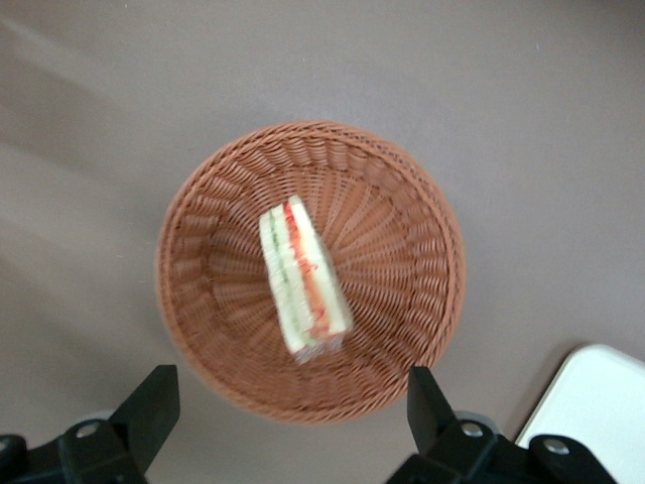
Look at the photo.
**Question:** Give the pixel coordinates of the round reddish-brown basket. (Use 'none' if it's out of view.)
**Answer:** (207, 262)

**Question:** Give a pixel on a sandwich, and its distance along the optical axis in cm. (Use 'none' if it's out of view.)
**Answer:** (300, 278), 32.2 cm

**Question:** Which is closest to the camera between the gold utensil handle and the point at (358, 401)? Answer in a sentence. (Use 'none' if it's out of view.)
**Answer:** none

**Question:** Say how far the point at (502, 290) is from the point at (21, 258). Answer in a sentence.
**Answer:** I get 52.7 cm.

